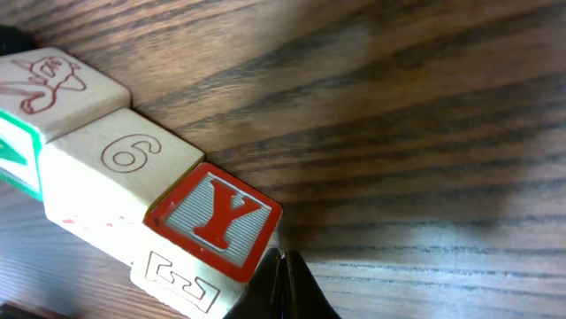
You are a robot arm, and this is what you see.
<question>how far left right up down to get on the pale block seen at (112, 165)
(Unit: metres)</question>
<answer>0.045 to the left, 0.037 up</answer>
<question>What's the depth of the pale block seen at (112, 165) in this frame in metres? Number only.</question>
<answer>0.077</answer>
